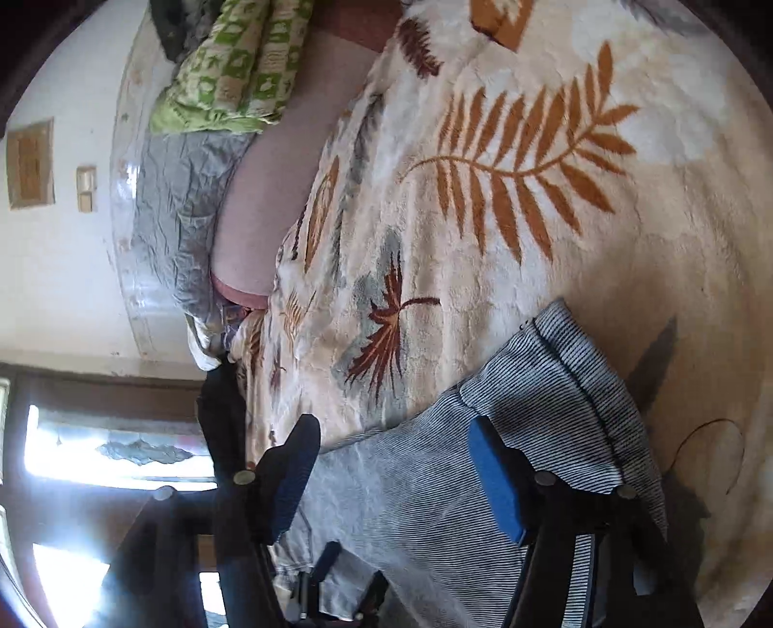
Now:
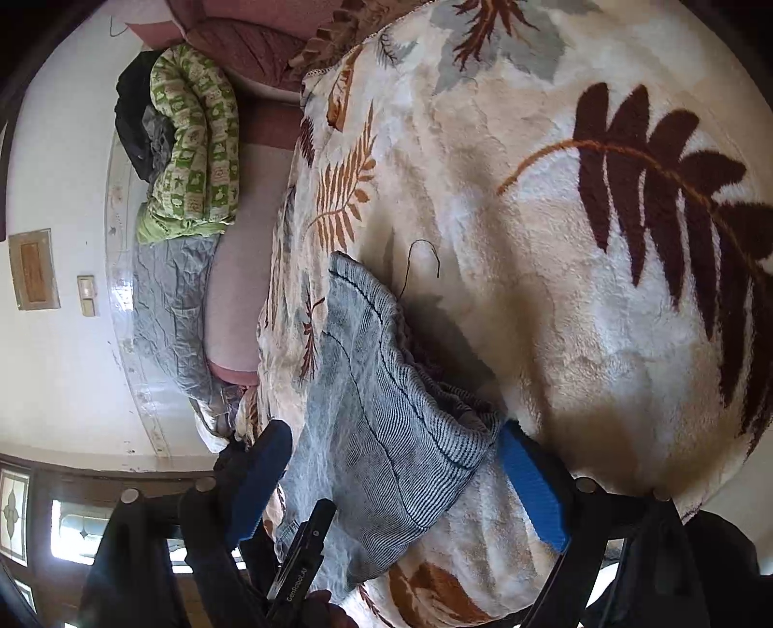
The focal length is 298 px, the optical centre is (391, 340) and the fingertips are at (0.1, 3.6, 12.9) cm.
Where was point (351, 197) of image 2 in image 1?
[550, 171]
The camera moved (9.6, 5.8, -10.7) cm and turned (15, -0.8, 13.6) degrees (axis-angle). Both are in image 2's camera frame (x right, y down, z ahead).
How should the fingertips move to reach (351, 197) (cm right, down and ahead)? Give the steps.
Match in image 1: (550, 171)
Lens distortion: too large to triangulate
Depth by eye ≈ 23.7 cm
Right of the camera ≈ -3.5 cm
Down from the camera ≈ -12.5 cm
From the fingertips = (right, down, depth) − fingertips = (-3.5, -12.5, 23.7) − (0.1, 3.6, 12.9) = (-3.6, -16.1, 10.8) cm
Is that point where the fingertips would close? no
